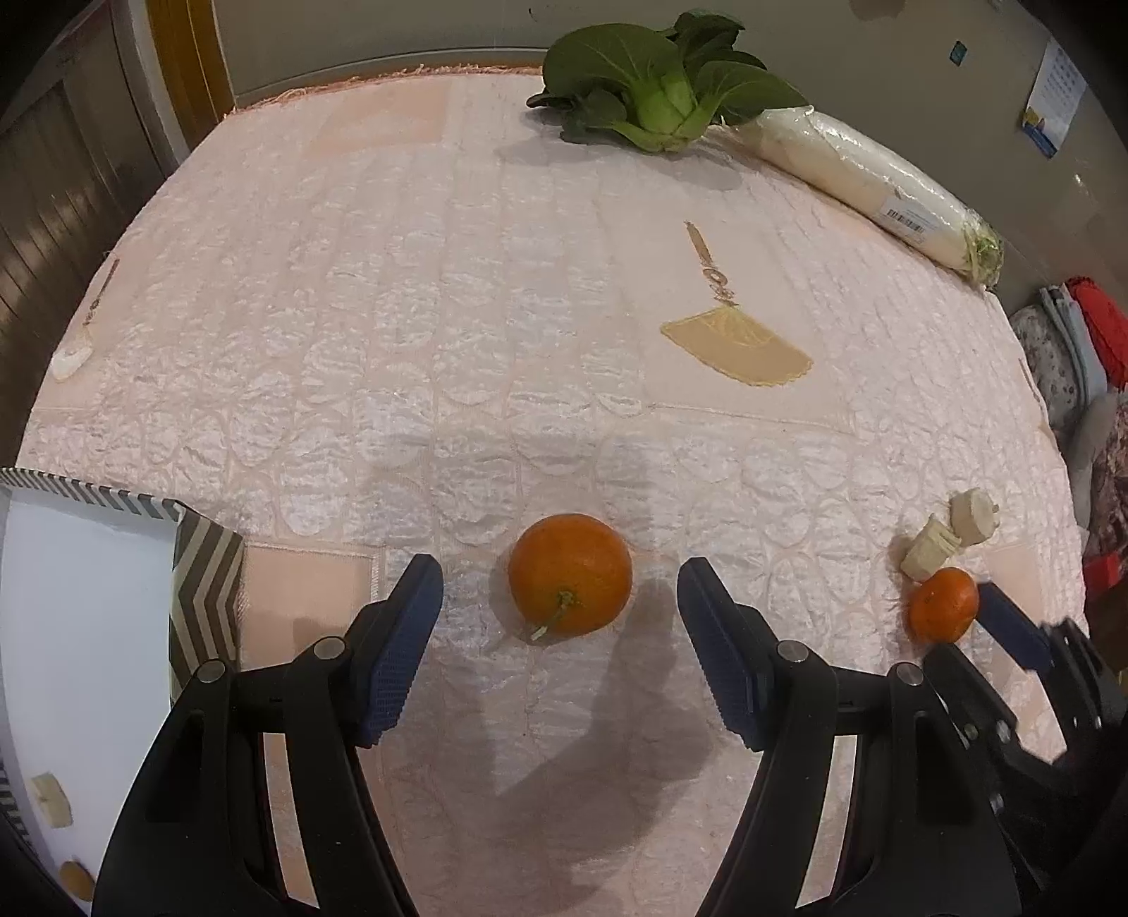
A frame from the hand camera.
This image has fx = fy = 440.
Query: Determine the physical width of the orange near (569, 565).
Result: 3.1 cm
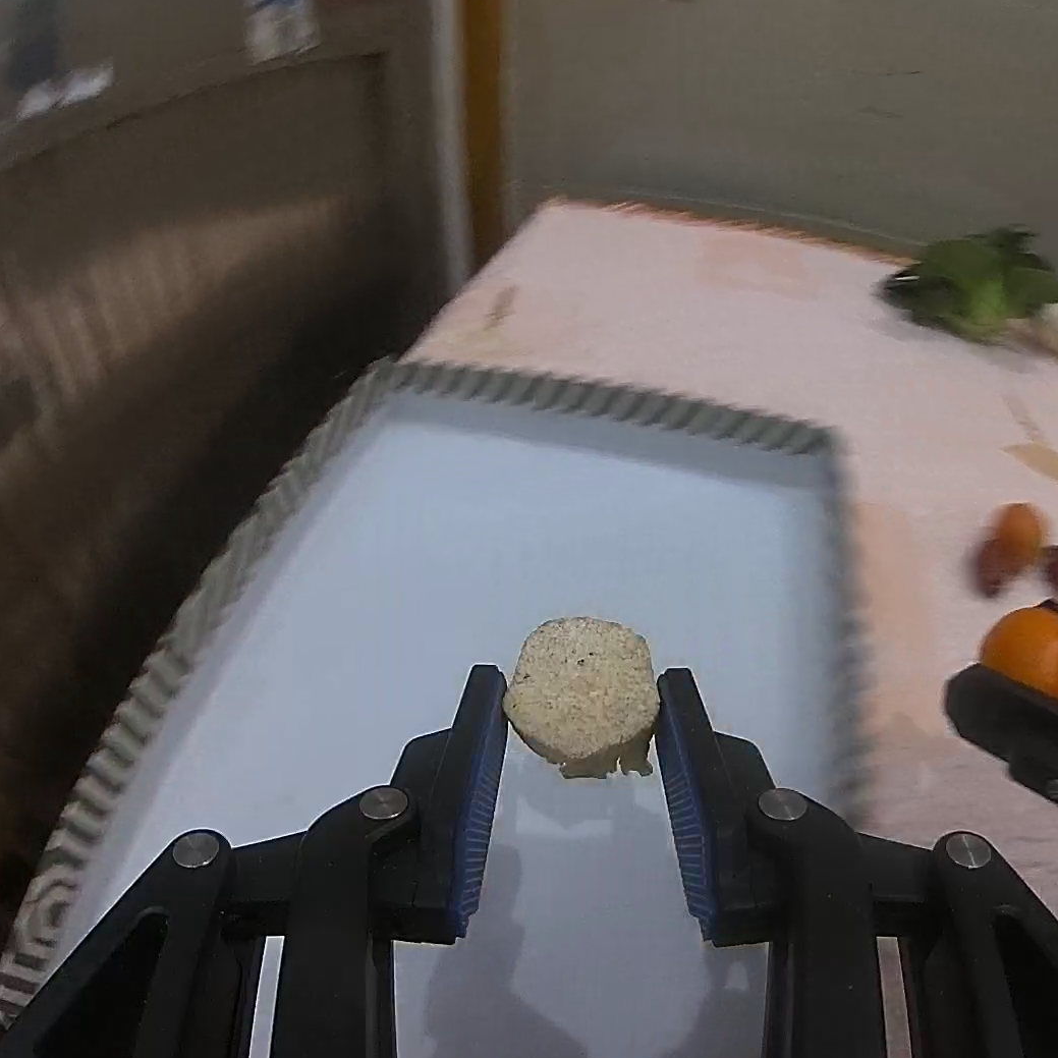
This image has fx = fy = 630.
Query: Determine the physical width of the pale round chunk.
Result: 2.8 cm
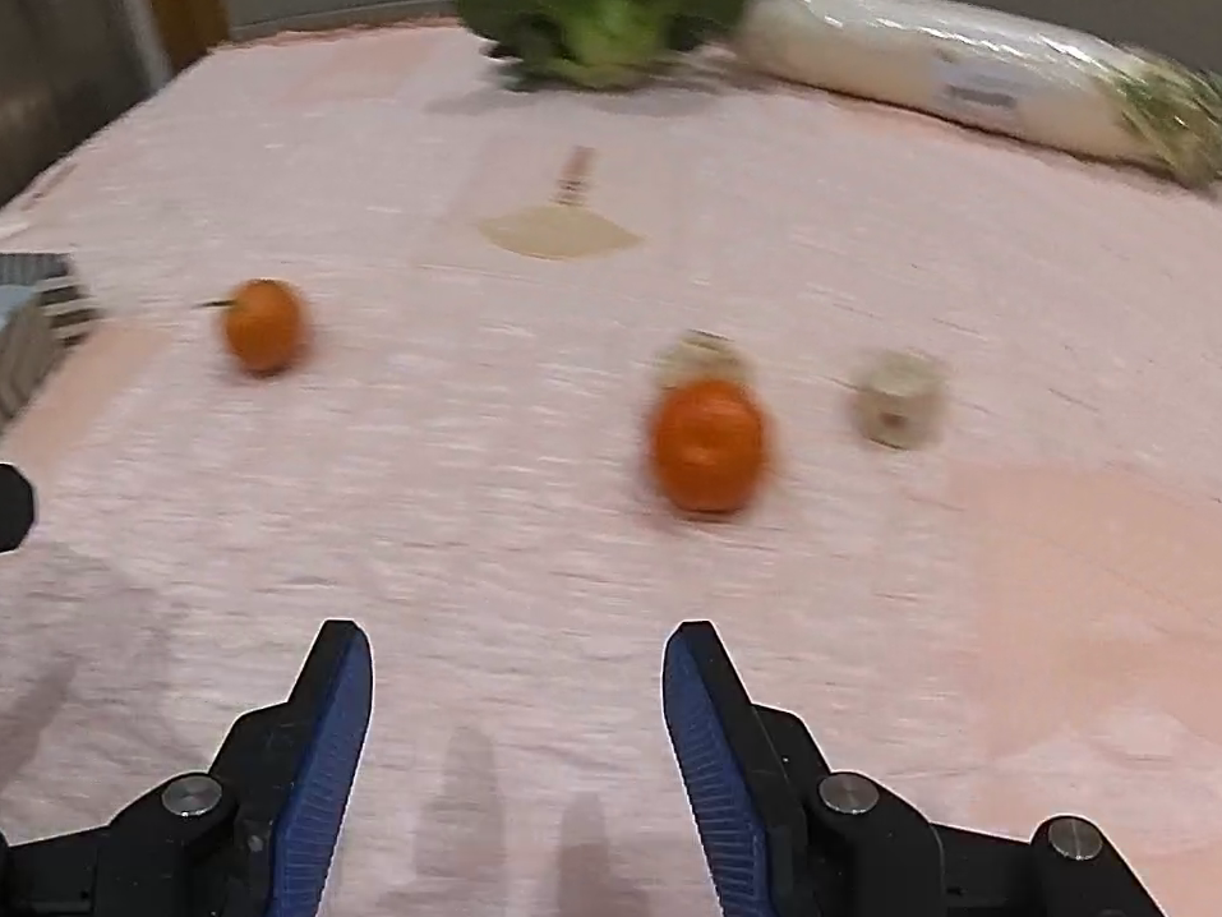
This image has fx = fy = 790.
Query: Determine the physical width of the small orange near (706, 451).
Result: 3.0 cm
